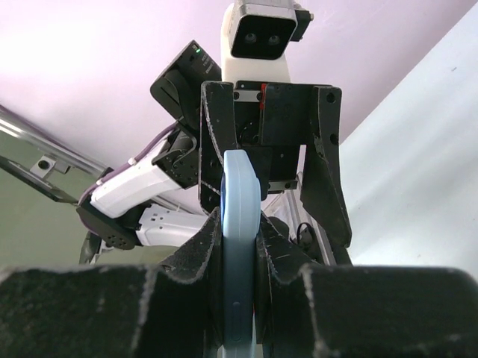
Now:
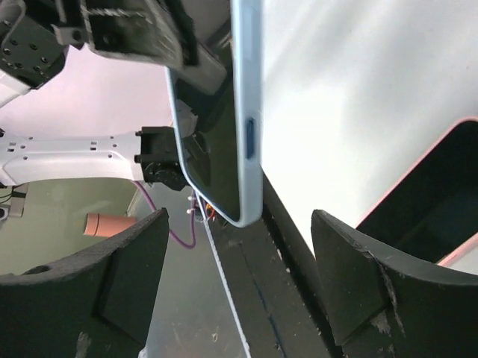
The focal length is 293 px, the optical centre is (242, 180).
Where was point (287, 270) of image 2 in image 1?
out of view
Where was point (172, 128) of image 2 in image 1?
[280, 220]
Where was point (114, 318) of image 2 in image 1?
on the gripper
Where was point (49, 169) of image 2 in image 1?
[172, 231]
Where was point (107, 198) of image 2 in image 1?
hidden
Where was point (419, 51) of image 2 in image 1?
out of view
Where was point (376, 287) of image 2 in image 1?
on the gripper
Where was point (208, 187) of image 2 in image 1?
moved
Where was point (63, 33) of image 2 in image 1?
moved
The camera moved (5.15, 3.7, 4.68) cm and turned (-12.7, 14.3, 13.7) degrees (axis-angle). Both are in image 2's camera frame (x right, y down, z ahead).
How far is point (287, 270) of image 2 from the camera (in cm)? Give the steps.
In image 1: out of view, so can't triangulate
Depth ≈ 36.3 cm
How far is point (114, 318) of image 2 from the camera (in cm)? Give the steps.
In image 1: it moves with the camera, so can't triangulate
Depth ≈ 8.6 cm
